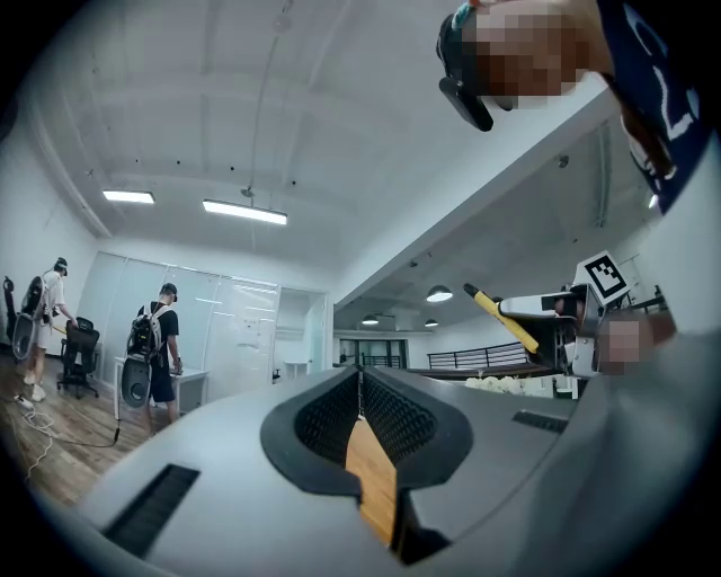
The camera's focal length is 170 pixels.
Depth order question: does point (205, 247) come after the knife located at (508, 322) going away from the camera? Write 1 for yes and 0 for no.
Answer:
1
